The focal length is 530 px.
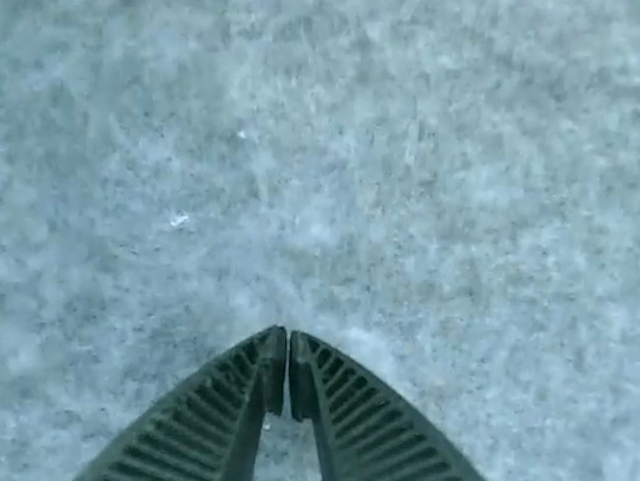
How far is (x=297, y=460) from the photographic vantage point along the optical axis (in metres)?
0.130

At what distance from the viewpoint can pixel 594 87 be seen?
13.9cm

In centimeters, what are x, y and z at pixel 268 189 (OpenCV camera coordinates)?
(-1.4, -1.4, 14.2)

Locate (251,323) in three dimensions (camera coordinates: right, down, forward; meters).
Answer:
(-0.018, 0.021, 0.136)

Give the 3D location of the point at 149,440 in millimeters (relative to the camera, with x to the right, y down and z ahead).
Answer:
(-28, 33, 89)

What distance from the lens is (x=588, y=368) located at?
12.9 cm

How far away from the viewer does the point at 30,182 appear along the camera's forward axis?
0.147 m

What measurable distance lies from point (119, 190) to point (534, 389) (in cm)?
11.8

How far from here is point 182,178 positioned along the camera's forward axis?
144 millimetres

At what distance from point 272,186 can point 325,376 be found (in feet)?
0.179

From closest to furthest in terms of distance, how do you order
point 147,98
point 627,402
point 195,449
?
point 195,449 → point 627,402 → point 147,98

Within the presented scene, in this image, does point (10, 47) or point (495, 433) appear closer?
point (495, 433)

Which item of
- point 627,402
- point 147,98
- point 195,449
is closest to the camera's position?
point 195,449

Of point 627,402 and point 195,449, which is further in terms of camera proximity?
point 627,402

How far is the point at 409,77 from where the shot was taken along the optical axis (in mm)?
144

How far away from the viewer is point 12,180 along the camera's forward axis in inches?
5.78

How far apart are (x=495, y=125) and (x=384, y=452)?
91mm

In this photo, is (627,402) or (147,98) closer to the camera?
(627,402)

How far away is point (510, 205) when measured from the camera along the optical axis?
0.448 ft

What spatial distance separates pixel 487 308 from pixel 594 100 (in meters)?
0.061

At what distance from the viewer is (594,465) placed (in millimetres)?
126

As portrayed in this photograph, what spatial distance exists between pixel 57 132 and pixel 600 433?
16.0cm

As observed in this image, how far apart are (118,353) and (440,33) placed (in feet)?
0.394
